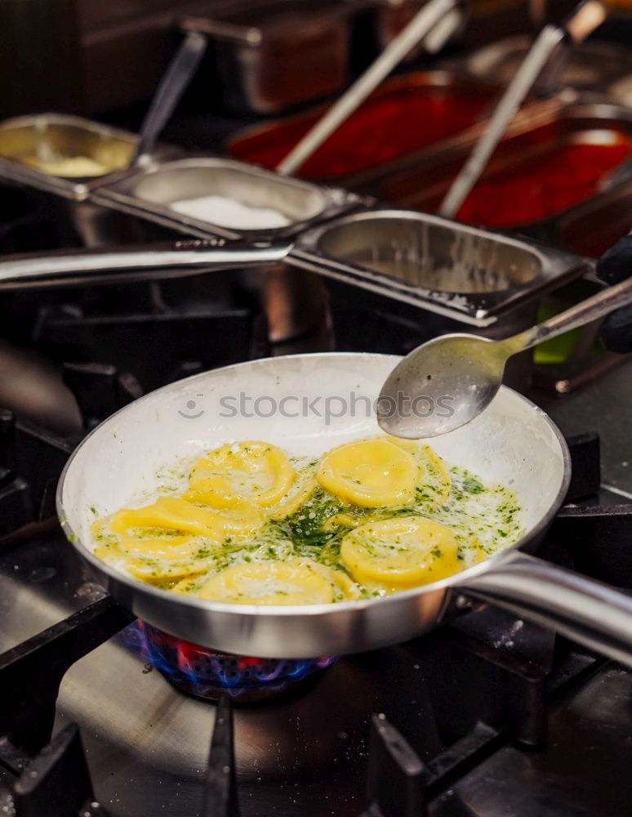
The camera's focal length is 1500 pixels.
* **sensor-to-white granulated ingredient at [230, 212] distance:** 104.8 centimetres
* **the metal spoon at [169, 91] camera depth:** 112.5 centimetres
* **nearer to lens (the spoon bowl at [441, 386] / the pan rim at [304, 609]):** The pan rim
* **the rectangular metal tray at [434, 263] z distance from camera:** 96.9 centimetres
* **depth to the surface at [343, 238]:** 96.7 centimetres
